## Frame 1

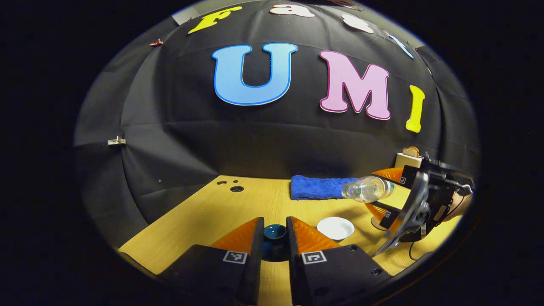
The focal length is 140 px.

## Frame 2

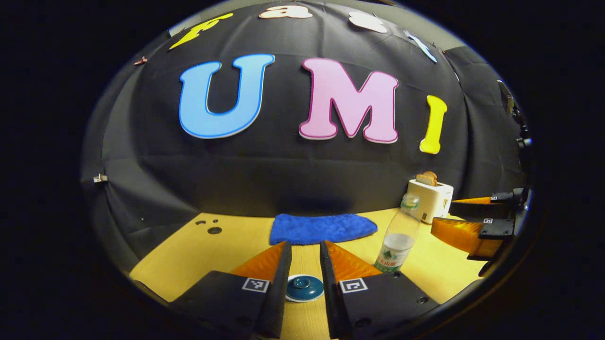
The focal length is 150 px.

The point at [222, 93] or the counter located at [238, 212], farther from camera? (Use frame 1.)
The point at [222, 93].

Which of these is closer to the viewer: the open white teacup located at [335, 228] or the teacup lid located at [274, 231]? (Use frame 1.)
The teacup lid.

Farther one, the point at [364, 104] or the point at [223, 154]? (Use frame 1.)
The point at [223, 154].

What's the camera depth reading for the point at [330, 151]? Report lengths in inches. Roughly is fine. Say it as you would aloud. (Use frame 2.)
Eighteen inches.

